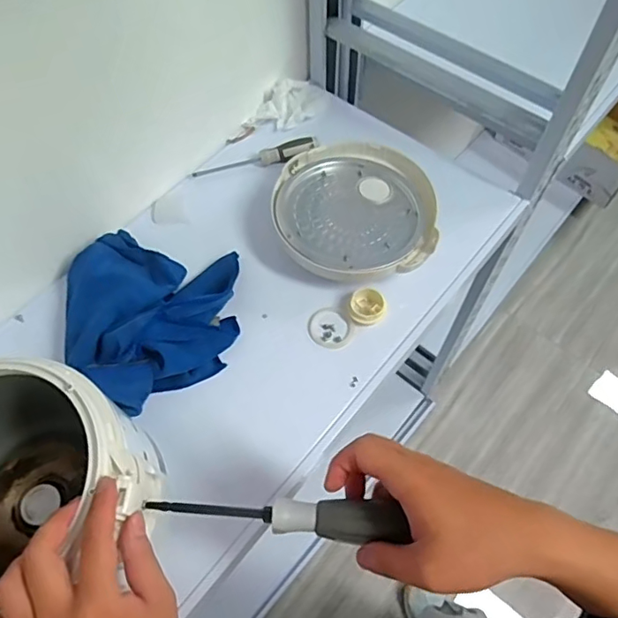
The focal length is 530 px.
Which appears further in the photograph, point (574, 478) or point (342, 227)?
point (574, 478)

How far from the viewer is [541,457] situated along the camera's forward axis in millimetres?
1509

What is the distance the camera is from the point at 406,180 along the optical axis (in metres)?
0.707

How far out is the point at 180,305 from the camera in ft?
1.969

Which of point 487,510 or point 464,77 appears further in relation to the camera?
point 464,77

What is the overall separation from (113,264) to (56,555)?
37.3 centimetres

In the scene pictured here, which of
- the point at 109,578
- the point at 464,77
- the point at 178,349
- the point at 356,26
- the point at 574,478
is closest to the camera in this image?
the point at 109,578

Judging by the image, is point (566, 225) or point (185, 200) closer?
point (185, 200)

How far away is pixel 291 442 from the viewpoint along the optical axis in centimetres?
58.4

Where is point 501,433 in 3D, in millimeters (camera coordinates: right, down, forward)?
(560, 360, 1548)

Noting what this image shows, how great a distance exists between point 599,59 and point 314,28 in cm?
41.1

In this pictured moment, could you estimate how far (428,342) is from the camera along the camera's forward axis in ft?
4.883

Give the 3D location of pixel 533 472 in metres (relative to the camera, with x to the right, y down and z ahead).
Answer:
(0.628, 0.458, 1.490)

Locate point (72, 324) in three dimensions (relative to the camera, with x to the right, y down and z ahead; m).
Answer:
(-0.274, 0.018, 0.618)

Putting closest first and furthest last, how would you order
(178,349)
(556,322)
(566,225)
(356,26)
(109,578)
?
1. (109,578)
2. (178,349)
3. (356,26)
4. (556,322)
5. (566,225)

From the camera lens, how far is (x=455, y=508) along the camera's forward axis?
34.0 cm

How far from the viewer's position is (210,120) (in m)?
0.796

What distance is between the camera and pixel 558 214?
185.0cm

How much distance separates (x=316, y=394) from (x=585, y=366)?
4.360 feet

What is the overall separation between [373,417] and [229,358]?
3.012 feet

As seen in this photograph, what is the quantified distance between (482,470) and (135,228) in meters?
1.208

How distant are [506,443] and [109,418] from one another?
4.511ft

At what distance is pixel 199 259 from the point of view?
2.290 ft
